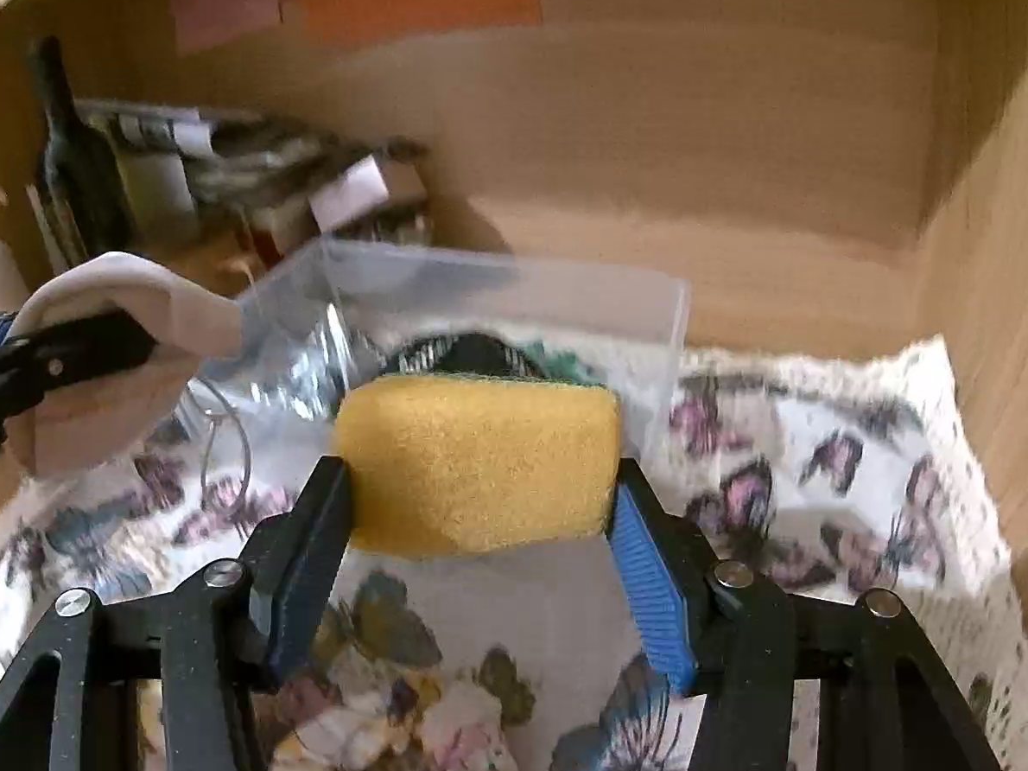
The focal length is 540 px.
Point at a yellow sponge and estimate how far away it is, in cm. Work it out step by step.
Position in the image: (457, 468)
Edges: (349, 466), (617, 466)
Apparent span = 617 - 349 = 268 px
Real span ≈ 5.7 cm
Distance from the camera = focal length × real span / apparent span = 540 × 5.7 / 268 = 11.5 cm
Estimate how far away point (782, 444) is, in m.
0.255
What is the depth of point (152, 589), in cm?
22.0
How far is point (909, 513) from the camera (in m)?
0.191
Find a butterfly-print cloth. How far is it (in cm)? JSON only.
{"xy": [832, 475], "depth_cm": 23.2}
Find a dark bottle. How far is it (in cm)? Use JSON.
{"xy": [79, 159], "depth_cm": 29.9}
